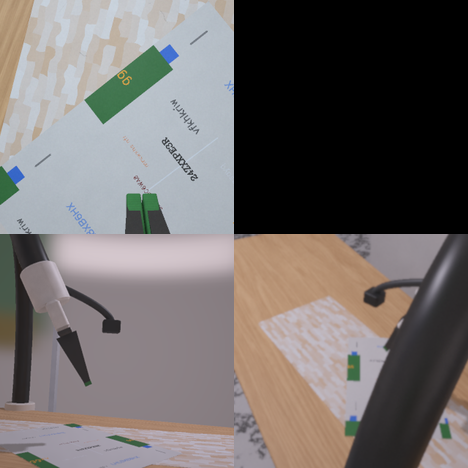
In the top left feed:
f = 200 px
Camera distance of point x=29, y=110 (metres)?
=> 0.206 meters
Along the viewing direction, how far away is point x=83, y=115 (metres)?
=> 0.201 meters
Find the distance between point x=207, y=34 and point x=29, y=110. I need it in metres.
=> 0.190 meters
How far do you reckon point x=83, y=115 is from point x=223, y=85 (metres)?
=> 0.138 meters
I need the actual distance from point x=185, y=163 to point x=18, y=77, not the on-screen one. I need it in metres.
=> 0.187 meters
